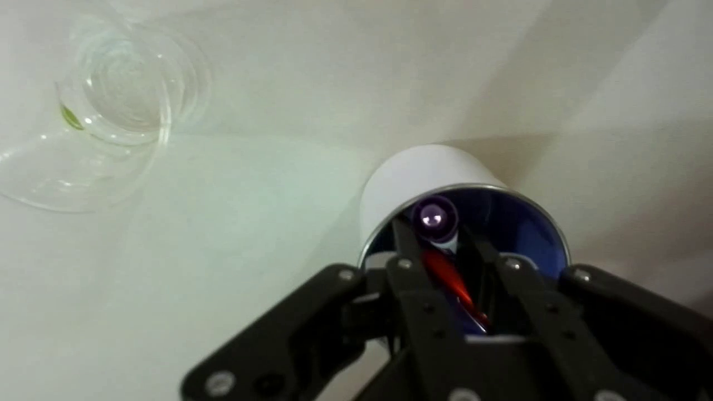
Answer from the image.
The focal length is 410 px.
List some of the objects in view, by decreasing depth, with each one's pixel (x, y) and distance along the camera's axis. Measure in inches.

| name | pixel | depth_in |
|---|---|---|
| clear wine glass | [90, 97] | 8.9 |
| white metal mug | [411, 175] | 7.7 |

